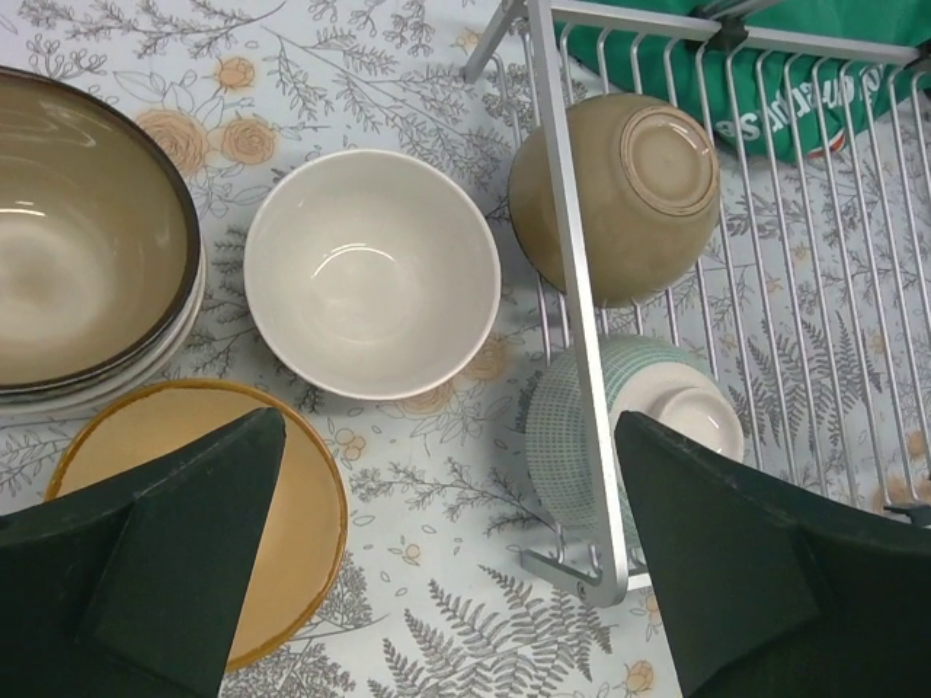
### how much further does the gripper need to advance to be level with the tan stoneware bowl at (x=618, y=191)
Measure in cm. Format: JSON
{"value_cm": 13.5}

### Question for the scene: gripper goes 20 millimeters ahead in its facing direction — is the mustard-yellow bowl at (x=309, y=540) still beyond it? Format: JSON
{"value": false}

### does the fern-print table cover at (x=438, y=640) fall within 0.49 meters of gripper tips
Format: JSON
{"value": true}

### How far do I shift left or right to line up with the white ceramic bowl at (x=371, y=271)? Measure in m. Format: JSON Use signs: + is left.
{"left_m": 0.044}

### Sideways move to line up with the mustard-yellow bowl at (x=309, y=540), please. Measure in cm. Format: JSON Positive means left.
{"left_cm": 5.8}

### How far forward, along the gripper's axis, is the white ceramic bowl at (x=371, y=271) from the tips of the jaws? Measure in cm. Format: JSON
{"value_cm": 14.9}

